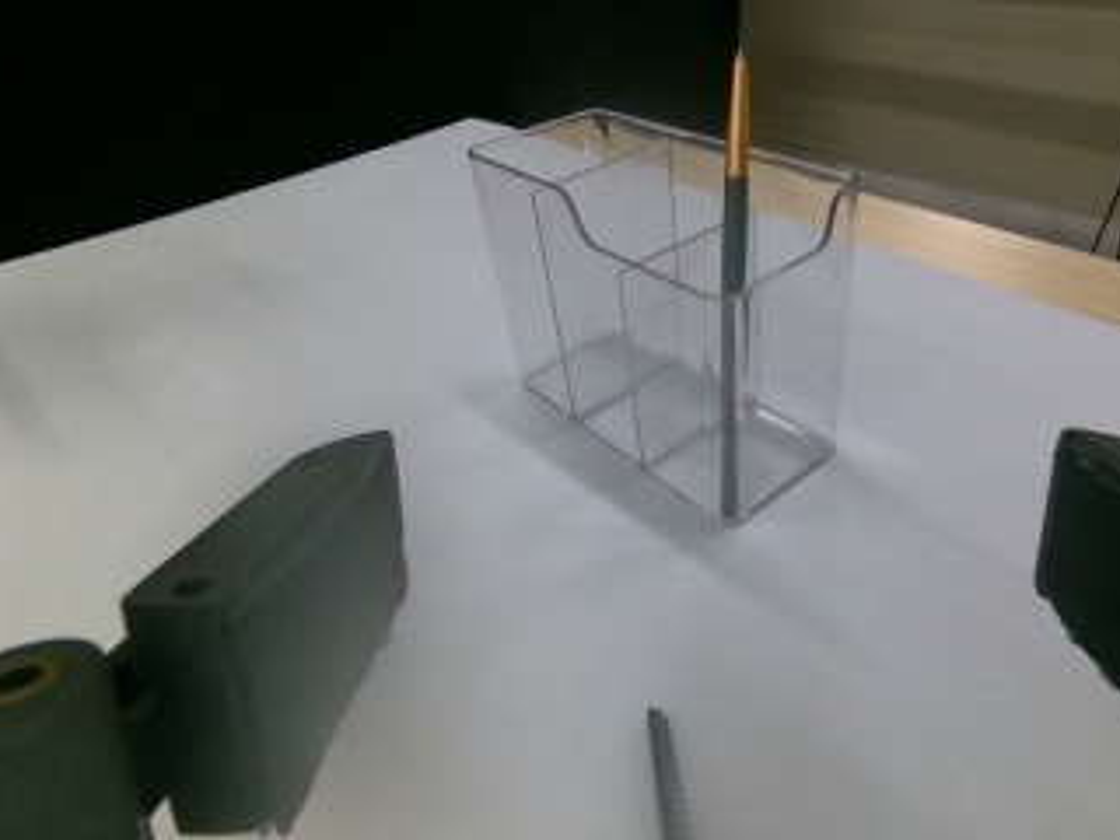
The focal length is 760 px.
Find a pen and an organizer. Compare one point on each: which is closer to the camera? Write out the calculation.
Pen: pixel (663, 743), depth ≈ 19.0 cm
Organizer: pixel (600, 183), depth ≈ 25.8 cm
Depths: 19.0 < 25.8
Closer: pen
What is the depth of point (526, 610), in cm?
23.0
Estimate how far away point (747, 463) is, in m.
0.239
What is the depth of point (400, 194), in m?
0.522
